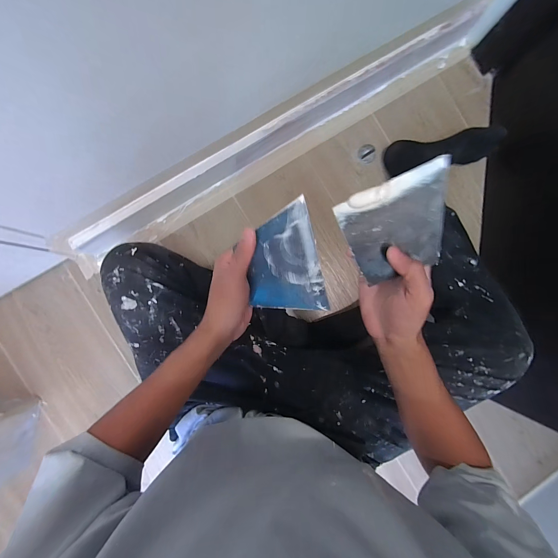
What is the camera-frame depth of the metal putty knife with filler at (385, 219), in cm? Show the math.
Opposite edges: (332, 211), (451, 158)
True span across the view ≈ 13.5 cm
Span in pixels = √((451 − 332)² + (211 − 158)²) = 130 px
Focal length ≈ 280 px
Distance = focal length × true span / span in pixels = 280 × 13.5 / 130 = 29.1 cm
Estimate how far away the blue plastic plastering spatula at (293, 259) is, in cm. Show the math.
Opposite edges: (302, 194), (325, 311)
True span across the view ≈ 14.9 cm
Span in pixels = √((325 − 302)² + (311 − 194)²) = 119 px
Distance = focal length × true span / span in pixels = 280 × 14.9 / 119 = 35.1 cm
